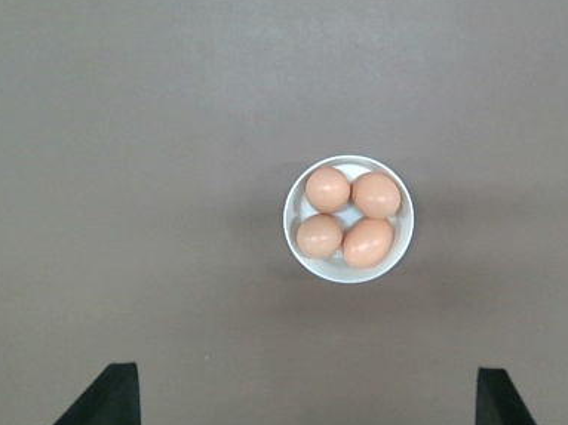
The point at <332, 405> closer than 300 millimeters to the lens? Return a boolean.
false
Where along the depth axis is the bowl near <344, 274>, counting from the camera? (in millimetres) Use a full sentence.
The bowl near <344, 274> lies at roughly 542 millimeters from the camera.
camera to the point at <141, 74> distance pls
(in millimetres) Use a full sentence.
The scene depth at the point at <141, 74> is 564 millimeters.
